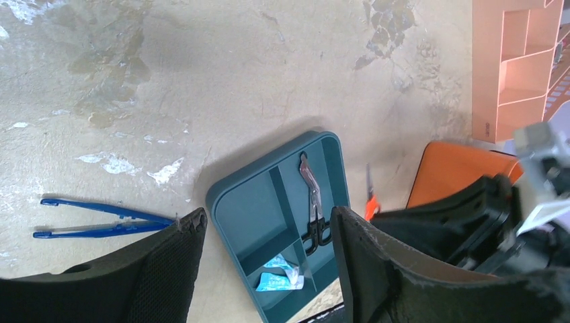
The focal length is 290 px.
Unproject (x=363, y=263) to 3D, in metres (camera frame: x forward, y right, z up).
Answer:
(0.105, 0.027, -0.036)

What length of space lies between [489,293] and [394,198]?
1.481ft

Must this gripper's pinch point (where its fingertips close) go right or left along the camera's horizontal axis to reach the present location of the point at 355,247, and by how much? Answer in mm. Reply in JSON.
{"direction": "right", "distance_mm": 34}

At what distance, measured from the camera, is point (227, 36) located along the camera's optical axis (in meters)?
0.238

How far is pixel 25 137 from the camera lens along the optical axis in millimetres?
184

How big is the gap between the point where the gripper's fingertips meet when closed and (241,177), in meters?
0.118

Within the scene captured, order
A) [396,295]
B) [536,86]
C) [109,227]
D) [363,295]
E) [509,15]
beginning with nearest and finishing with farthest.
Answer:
[396,295] → [363,295] → [109,227] → [509,15] → [536,86]

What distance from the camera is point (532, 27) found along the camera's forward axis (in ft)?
1.418

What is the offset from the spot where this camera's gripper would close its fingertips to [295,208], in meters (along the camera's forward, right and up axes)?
(0.195, 0.015, -0.027)

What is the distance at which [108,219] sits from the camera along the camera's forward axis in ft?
0.749

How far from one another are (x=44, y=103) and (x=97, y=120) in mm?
30

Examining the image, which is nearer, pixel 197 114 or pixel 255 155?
pixel 197 114

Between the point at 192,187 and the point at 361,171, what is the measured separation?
23.2cm

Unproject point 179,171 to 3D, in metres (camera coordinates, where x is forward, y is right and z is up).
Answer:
(0.250, -0.095, -0.006)

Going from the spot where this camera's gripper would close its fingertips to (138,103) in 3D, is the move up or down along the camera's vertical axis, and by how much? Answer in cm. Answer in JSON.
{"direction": "up", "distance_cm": 7.1}

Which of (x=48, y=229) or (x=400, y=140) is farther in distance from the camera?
(x=400, y=140)

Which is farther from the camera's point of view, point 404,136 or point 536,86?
point 536,86

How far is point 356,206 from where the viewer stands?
41.8 cm

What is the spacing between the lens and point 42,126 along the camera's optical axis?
187mm

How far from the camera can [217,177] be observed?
274 millimetres

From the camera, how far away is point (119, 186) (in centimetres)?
22.6

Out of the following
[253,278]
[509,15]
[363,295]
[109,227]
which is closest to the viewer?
[363,295]

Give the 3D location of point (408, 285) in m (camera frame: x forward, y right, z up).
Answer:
(0.067, 0.028, -0.028)

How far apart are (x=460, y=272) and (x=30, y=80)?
0.242m

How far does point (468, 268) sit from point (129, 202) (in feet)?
0.963

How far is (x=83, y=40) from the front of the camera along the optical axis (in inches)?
7.32

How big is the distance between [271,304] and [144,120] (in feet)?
0.914
